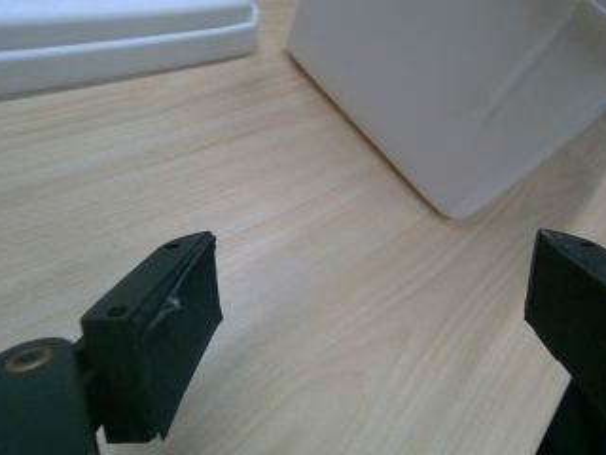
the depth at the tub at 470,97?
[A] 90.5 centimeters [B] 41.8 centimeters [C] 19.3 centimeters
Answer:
[C]
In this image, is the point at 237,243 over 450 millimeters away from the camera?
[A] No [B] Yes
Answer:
[A]
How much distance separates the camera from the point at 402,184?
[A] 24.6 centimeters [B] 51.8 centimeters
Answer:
[A]
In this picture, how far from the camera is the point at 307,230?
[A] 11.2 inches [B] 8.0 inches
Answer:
[B]
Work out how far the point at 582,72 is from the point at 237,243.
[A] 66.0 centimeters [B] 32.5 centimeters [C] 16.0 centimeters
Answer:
[C]
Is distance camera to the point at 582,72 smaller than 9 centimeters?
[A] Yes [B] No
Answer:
[B]
